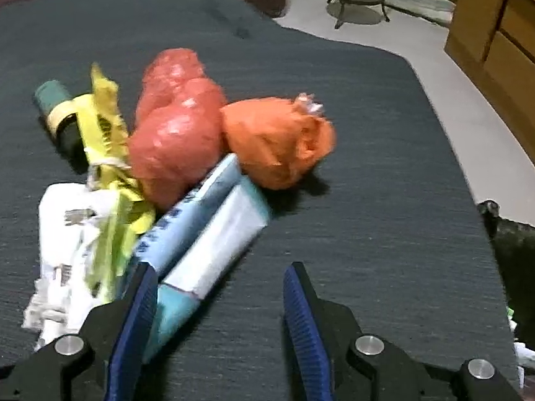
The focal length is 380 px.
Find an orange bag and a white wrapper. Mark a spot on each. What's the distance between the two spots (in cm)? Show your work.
Orange bag: at (274, 142), depth ≈ 15.1 cm
White wrapper: at (67, 238), depth ≈ 13.8 cm
Gap across the image ≈ 8.9 cm
Depth gap = 15.1 - 13.8 = 1.3 cm
Straight-line distance = √(gap across the image² + depth gap²) = √(8.9² + 1.3²) = 9.0 cm
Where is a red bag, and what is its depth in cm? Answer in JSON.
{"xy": [175, 139], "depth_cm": 14.8}
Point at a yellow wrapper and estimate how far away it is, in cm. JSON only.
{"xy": [104, 126], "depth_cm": 17.9}
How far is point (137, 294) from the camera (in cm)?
9.9
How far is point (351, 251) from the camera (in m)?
0.151
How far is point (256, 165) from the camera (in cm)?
15.4
